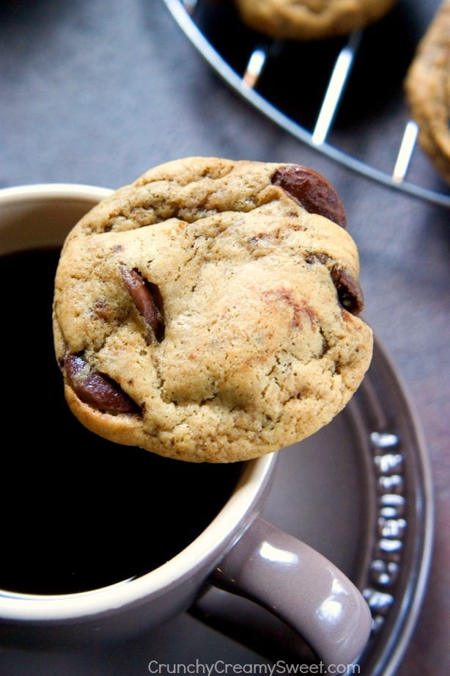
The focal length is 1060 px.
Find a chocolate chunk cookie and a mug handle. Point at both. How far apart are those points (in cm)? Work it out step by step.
Chocolate chunk cookie: pixel (212, 311), depth ≈ 21.6 cm
Mug handle: pixel (294, 591), depth ≈ 22.4 cm
Difference across the image ≈ 6.2 cm
Depth difference = 22.4 - 21.6 = 0.8 cm
Straight-line distance = sqrt(difference across the image^2 + depth difference^2) = sqrt(6.2^2 + 0.8^2) = 6.3 cm
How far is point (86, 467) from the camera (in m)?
0.252
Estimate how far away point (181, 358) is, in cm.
21.4
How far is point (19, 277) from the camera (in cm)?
26.3
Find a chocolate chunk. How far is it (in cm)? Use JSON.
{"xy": [311, 191], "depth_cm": 22.7}
